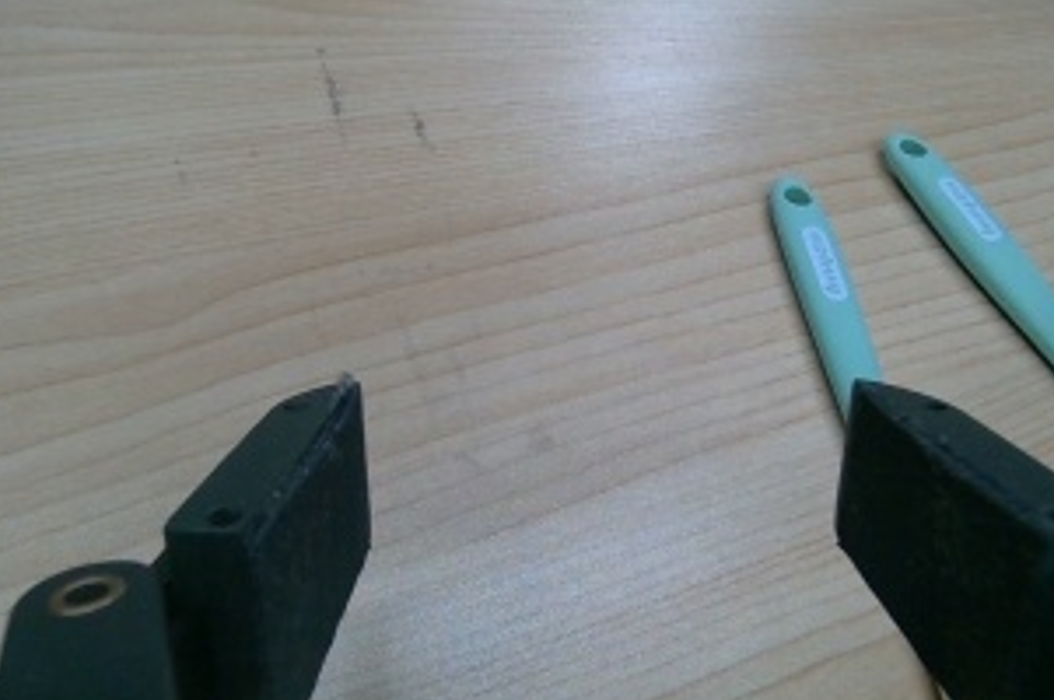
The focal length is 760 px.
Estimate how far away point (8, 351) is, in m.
0.163
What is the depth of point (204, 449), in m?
0.156
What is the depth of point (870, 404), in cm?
9.3
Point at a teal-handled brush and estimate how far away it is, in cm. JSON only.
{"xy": [985, 250], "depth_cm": 20.5}
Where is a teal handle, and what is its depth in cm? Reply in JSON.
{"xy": [800, 222], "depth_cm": 20.1}
